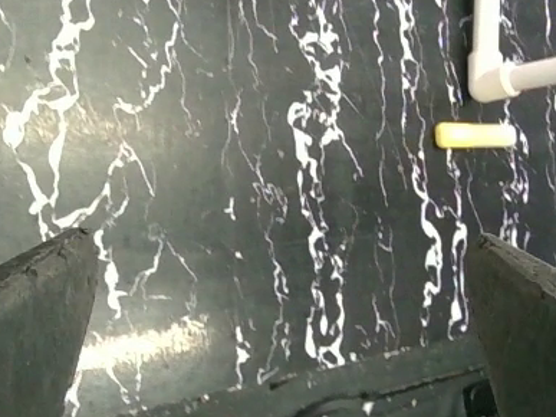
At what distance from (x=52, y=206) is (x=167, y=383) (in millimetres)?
143

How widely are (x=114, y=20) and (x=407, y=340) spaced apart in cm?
36.7

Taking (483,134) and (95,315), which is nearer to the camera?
(95,315)

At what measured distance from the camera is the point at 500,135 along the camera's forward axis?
639 millimetres

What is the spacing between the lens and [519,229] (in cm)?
66.9

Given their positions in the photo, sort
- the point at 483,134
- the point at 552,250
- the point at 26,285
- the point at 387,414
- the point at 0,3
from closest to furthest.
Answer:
the point at 26,285 < the point at 0,3 < the point at 387,414 < the point at 483,134 < the point at 552,250

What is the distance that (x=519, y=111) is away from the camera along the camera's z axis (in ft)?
2.226

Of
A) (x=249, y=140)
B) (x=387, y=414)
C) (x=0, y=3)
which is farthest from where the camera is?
(x=387, y=414)

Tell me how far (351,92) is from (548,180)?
306 millimetres

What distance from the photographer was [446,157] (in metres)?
0.606

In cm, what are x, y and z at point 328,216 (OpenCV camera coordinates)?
(4.2, 0.6, 51.8)

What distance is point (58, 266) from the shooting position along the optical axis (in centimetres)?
12.7

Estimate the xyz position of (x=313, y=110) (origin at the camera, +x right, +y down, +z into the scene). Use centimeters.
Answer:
(3.0, -8.2, 51.3)

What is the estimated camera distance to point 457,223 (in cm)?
61.2

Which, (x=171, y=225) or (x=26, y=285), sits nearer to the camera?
(x=26, y=285)

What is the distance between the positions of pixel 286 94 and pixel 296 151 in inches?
1.85

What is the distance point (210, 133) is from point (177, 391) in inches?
7.23

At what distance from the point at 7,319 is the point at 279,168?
0.391 meters

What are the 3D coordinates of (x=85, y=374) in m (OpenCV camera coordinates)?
(-0.121, 0.104, 0.401)

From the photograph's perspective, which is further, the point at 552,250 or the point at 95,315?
the point at 552,250

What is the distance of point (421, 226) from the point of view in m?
0.583

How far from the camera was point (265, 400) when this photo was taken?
18.92 inches

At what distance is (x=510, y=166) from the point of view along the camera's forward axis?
2.188 ft
